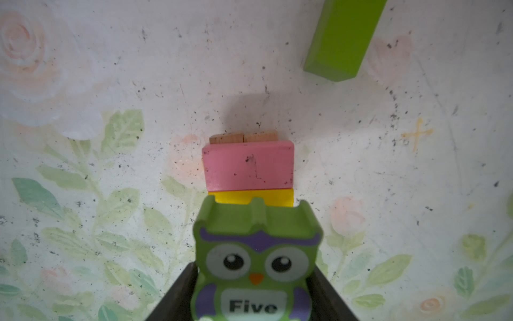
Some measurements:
Estimate the pink block located at column 241, row 166's real width, not how big it looks in the image. Use cm. Leave out the unit.
2.9
how long is the thing, the pink block located at column 241, row 166
Use cm. Leave out the unit.
5.9
The owl-printed block located at column 257, row 242 or the lime-green bar: which one is nearer the camera?
owl-printed block
